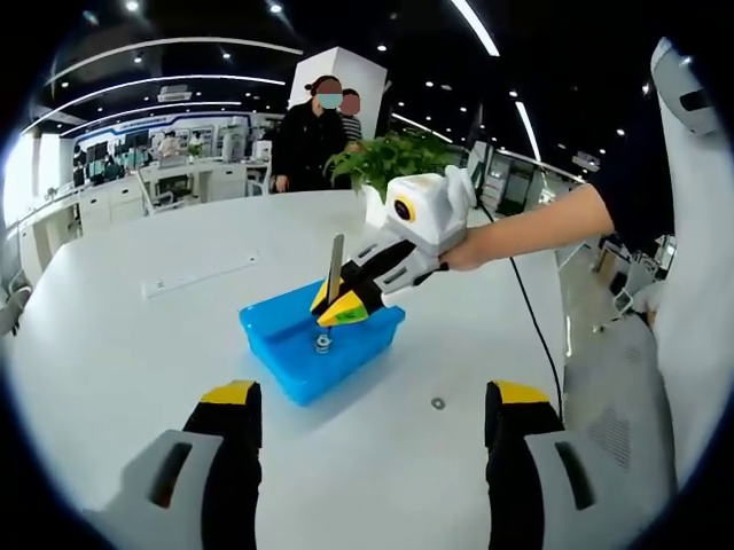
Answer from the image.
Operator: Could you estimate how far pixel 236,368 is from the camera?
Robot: ~9.1 inches
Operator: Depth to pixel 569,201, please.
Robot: ~8.0 inches
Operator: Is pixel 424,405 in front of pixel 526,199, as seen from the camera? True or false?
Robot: true
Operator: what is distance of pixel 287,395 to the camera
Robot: ~8.6 inches
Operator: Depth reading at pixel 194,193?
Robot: ~99.3 inches
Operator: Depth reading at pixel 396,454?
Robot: ~7.1 inches
